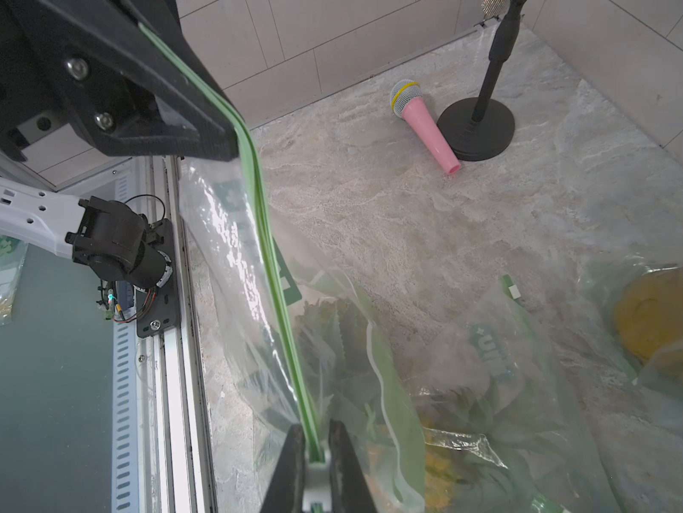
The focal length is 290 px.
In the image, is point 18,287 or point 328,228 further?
point 18,287

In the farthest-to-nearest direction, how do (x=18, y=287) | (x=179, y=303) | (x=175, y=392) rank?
(x=18, y=287) → (x=179, y=303) → (x=175, y=392)

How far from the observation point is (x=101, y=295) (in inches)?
17.51

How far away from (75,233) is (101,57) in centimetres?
32.5

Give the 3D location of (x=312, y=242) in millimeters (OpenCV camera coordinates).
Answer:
(-49, -20, 463)

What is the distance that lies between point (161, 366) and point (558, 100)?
74.3cm

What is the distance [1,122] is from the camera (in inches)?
4.56

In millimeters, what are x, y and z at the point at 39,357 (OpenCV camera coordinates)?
(-519, 160, 436)

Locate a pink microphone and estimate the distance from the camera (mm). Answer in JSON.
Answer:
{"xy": [427, 129], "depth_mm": 488}

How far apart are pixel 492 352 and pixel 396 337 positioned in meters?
0.114

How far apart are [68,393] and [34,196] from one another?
0.968 ft

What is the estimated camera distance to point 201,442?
362 mm

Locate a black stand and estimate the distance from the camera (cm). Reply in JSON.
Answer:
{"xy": [476, 129], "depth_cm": 49.3}

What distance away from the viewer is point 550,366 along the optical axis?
35.4cm

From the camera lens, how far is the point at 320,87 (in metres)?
0.662

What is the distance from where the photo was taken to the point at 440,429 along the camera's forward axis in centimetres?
33.8

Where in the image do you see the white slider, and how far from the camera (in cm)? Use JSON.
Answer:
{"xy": [316, 474], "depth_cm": 7.2}

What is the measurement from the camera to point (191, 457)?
35.6 cm

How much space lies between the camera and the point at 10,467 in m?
0.369

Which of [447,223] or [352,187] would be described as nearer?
[447,223]
